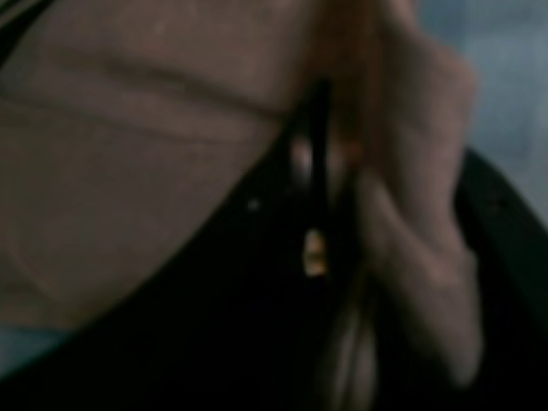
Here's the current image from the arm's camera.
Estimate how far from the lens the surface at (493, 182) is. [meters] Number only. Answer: 0.08
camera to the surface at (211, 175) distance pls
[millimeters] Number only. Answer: 133
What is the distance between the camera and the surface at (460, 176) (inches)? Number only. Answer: 3
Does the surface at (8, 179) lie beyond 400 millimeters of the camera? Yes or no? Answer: No
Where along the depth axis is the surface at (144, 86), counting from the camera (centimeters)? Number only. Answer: 13
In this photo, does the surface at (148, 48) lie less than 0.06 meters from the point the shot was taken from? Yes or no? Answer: No
